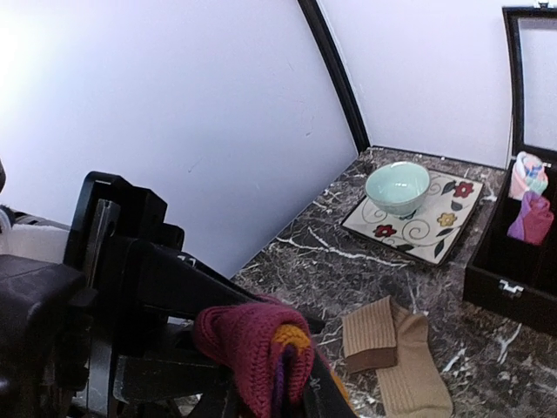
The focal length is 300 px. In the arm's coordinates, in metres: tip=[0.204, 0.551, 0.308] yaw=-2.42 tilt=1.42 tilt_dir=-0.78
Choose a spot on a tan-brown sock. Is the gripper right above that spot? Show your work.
Tan-brown sock: at (414, 392)
Where the gripper would land: (271, 361)
Error right in the image: about 0.051 m
Error up in the image: about 0.059 m, after correcting for the viewing angle (in raw pixels, the point is below the landing spot)
Image right, in the arm's axes = (cos(yaw), sin(yaw)) = (cos(-2.42), sin(-2.42)) = (-0.751, -0.661)
Image up, in the arm's axes = (-sin(yaw), cos(yaw)) = (0.661, -0.751)
Move = error right * image right + error up * image up = 0.051 * (-0.751, -0.661) + 0.059 * (0.661, -0.751) = (0.001, -0.078) m
Target = tip + move = (0.204, 0.551) + (0.001, -0.078) = (0.205, 0.473) m
Length of the move = sqrt(0.001^2 + (-0.078)^2) = 0.078 m
Lined up (within 0.02 m)? 0.078 >= 0.02, so no
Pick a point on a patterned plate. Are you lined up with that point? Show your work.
Patterned plate: at (426, 234)
Where the gripper would land: (271, 361)
Error right in the image: about 0.149 m
Error up in the image: about 0.293 m
Image right, in the arm's axes = (cos(yaw), sin(yaw)) = (cos(-2.42), sin(-2.42)) = (-0.751, -0.661)
Image up, in the arm's axes = (-sin(yaw), cos(yaw)) = (0.661, -0.751)
Move = error right * image right + error up * image up = 0.149 * (-0.751, -0.661) + 0.293 * (0.661, -0.751) = (0.082, -0.319) m
Target = tip + move = (0.204, 0.551) + (0.082, -0.319) = (0.286, 0.232) m
Length of the move = sqrt(0.082^2 + (-0.319)^2) = 0.329 m
Lined up (within 0.02 m)? 0.329 >= 0.02, so no
